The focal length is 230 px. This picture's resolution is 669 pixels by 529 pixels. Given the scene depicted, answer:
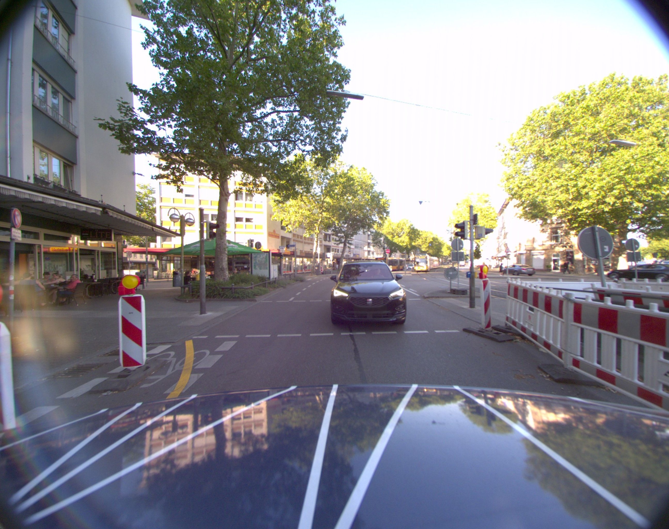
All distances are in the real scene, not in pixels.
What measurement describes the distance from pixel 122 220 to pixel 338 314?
33.4ft

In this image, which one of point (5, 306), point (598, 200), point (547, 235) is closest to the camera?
point (5, 306)

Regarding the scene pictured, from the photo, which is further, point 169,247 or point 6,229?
point 169,247

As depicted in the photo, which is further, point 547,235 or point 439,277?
point 547,235

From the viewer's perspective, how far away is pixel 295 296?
12.2 m

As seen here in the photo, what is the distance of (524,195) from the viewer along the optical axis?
28.3 m

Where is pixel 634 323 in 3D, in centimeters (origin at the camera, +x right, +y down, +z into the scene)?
(293, 55, 230)

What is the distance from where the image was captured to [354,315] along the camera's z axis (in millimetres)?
5445

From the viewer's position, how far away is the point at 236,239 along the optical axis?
1217 inches

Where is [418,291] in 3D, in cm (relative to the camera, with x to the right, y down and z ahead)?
(468, 139, 1332)

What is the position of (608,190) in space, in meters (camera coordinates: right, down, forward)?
(25.54, -7.17, 22.00)

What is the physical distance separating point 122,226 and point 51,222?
2.28 metres

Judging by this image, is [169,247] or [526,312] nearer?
[526,312]

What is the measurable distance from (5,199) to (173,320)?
4.84 meters

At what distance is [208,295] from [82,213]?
15.5 feet

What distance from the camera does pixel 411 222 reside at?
76.5 m

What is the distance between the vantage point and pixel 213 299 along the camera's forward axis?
10.2 metres

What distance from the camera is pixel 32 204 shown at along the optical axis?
21.0 feet

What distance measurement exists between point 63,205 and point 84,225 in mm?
4799

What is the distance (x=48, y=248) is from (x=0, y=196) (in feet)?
18.5

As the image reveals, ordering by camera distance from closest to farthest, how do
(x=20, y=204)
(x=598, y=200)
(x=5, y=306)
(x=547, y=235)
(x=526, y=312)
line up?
(x=526, y=312)
(x=5, y=306)
(x=20, y=204)
(x=598, y=200)
(x=547, y=235)

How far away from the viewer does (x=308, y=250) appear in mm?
47293

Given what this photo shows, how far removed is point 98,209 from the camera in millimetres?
8067
